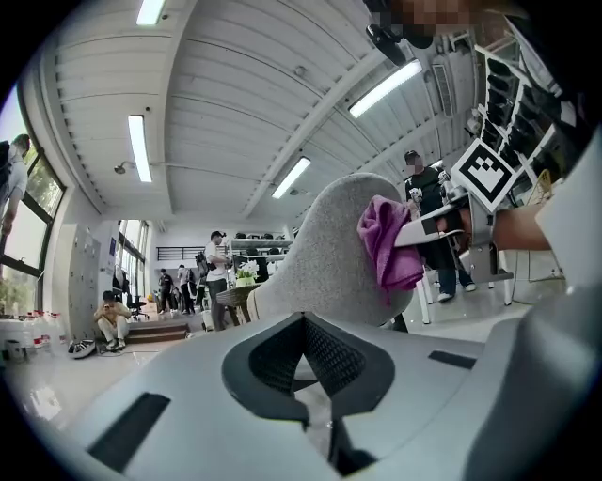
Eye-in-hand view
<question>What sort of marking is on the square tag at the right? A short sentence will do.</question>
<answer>It has a blocky black-and-white pattern with a white border.</answer>
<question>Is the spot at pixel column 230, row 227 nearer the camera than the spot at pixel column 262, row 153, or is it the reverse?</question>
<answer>The spot at pixel column 262, row 153</answer>
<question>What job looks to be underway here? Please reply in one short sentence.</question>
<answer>A grey chair appears to be getting wiped with a purple cloth.</answer>
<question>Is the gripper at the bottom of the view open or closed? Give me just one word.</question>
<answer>Open</answer>
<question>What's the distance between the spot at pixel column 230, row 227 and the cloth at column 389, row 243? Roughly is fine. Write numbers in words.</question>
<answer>Four hundred sixty-eight centimetres</answer>
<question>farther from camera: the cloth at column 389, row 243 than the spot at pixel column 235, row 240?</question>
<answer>No</answer>
